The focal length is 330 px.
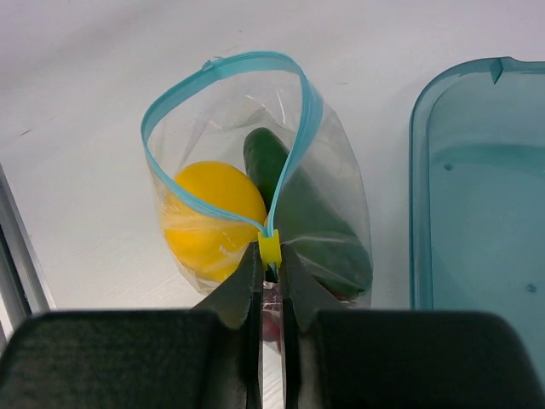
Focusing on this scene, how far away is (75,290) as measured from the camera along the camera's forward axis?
33.4 centimetres

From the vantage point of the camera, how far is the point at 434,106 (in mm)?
282

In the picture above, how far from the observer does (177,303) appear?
31.9 cm

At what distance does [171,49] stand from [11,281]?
0.33m

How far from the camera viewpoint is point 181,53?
43.3 centimetres

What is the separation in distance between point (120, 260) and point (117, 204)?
0.06m

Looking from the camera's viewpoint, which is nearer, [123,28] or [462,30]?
[462,30]

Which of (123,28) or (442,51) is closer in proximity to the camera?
(442,51)

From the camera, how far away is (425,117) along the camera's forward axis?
275 millimetres

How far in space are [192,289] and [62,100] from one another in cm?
30.8

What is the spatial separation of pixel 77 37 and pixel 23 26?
9.6cm

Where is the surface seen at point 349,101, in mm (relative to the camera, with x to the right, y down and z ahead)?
(85, -122, 383)

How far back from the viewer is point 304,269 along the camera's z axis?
0.363 ft

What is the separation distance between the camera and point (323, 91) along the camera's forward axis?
391 mm

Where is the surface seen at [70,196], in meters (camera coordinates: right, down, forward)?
(-0.232, -0.013, 0.373)

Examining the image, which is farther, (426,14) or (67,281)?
(426,14)

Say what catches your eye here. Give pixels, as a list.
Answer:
- light blue zipper [221,70]

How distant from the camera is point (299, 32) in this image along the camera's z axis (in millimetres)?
428
